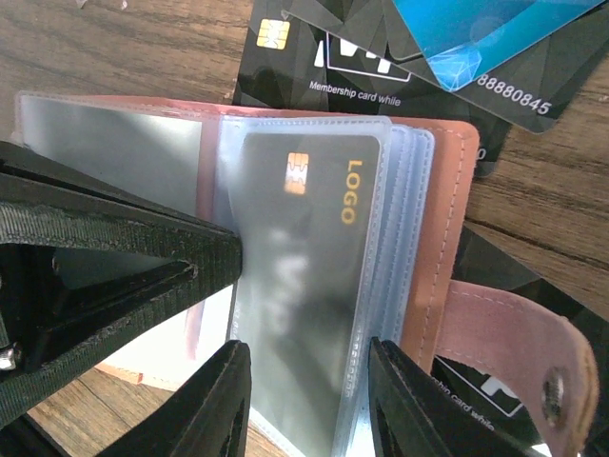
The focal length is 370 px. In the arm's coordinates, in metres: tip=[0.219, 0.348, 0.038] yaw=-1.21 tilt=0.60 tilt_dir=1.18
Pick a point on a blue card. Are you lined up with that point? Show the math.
Blue card: pixel (463, 37)
Where the gripper would land if lowered straight down: (314, 357)
Gap right in the image ≈ 0.034 m
Gap up in the image ≈ 0.082 m
Image right, in the arm's axes = (cos(yaw), sin(yaw)) = (cos(-1.21), sin(-1.21)) = (0.353, -0.936)
Image up, in the arm's axes = (-sin(yaw), cos(yaw)) = (0.936, 0.353)
Move = gap right × image right + gap up × image up = 0.034 × (0.353, -0.936) + 0.082 × (0.936, 0.353) = (0.089, -0.003) m
Goal = tip + move = (0.219, 0.348) + (0.089, -0.003) = (0.308, 0.345) m
Length of the move = √(0.089² + (-0.003)²) = 0.089 m
Lined up (within 0.02 m)? 0.089 ≥ 0.02, so no
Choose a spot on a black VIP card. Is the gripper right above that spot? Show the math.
Black VIP card: pixel (297, 67)
Where the gripper would land if lowered straight down: (314, 357)
Gap right in the image ≈ -0.014 m
Gap up in the image ≈ 0.084 m
Image right, in the arm's axes = (cos(yaw), sin(yaw)) = (cos(-1.21), sin(-1.21)) = (0.353, -0.936)
Image up, in the arm's axes = (-sin(yaw), cos(yaw)) = (0.936, 0.353)
Move = gap right × image right + gap up × image up = -0.014 × (0.353, -0.936) + 0.084 × (0.936, 0.353) = (0.074, 0.043) m
Goal = tip + move = (0.219, 0.348) + (0.074, 0.043) = (0.293, 0.391) m
Length of the move = √(0.074² + 0.043²) = 0.086 m
Lined up (within 0.02 m)? 0.086 ≥ 0.02, so no
